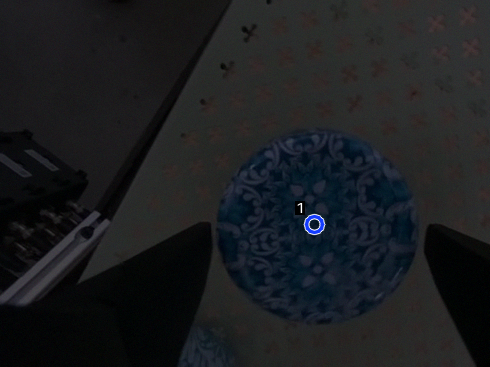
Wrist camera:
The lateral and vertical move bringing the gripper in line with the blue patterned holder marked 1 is 0.00 m to the left and 0.01 m up.
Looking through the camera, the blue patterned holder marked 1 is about 0.10 m away.
